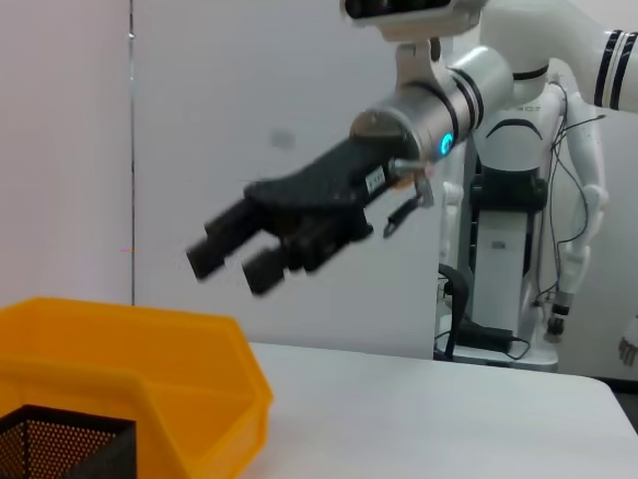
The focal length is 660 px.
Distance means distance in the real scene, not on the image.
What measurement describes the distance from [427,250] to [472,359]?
1.72 metres

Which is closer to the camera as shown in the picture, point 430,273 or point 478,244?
point 430,273

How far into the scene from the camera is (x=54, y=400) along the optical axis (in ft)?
1.38

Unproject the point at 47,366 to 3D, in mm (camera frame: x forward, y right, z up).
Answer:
(415, -167, -79)

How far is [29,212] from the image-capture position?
677 mm

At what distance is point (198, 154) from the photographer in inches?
33.59

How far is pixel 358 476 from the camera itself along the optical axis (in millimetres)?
530

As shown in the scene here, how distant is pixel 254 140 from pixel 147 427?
498 millimetres

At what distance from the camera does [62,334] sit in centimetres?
56.0

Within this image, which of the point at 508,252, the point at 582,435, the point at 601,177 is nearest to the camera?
the point at 582,435

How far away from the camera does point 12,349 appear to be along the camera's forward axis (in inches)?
21.28

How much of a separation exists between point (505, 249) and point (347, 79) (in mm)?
1841

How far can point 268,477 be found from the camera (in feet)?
1.73

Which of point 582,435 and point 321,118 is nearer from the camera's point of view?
point 582,435

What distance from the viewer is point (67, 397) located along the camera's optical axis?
1.370ft

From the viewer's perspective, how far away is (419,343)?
836 mm

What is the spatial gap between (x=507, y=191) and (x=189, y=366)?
6.606 ft

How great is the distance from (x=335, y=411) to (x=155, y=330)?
20.9 centimetres

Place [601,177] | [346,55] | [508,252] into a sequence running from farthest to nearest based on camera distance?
[508,252] > [601,177] > [346,55]

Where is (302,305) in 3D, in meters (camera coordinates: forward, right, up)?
(0.856, -0.021, -0.085)

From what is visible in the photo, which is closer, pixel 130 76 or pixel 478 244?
pixel 130 76

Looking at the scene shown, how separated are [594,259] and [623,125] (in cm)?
53.4

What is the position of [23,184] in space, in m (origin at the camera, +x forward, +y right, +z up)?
(0.666, -0.291, 0.055)
